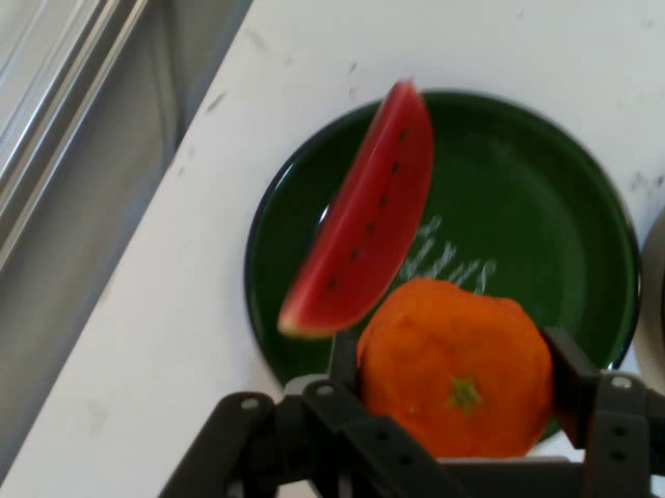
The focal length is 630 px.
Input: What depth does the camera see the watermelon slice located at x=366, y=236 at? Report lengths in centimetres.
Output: around 34.5 cm
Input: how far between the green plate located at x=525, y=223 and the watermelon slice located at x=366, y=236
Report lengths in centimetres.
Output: around 10.4 cm
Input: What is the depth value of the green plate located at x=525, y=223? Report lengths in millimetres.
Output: around 380 mm
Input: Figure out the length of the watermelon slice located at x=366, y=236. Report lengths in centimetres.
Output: around 13.8 cm
